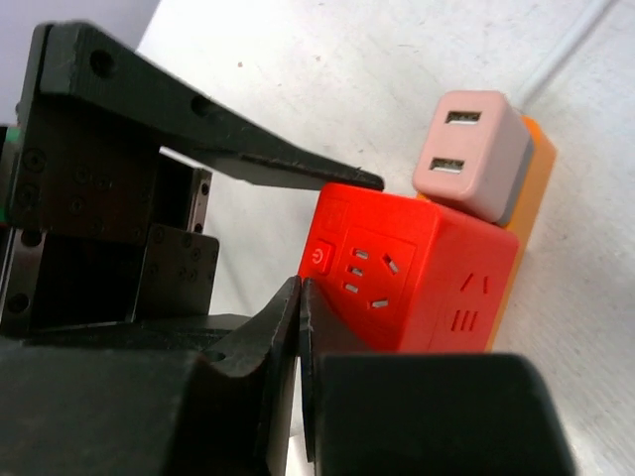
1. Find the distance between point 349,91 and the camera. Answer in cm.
I'd say 27.6 cm.
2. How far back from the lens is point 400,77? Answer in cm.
Roughly 24.9 cm.
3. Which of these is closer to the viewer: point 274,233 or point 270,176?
The nearer one is point 270,176.
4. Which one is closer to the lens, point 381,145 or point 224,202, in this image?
The nearer one is point 381,145.
